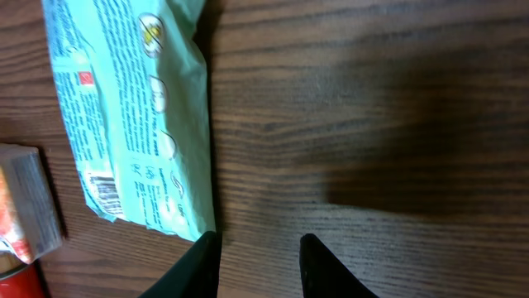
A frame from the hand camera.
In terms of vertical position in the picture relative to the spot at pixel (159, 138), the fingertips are further down.
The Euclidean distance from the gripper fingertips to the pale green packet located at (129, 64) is 8.1 cm.
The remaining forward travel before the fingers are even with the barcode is 3.8 cm.
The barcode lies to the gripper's left.
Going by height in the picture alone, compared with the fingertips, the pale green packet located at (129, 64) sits higher.
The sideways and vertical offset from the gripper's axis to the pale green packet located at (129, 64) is 4.9 cm to the left and 5.8 cm up.
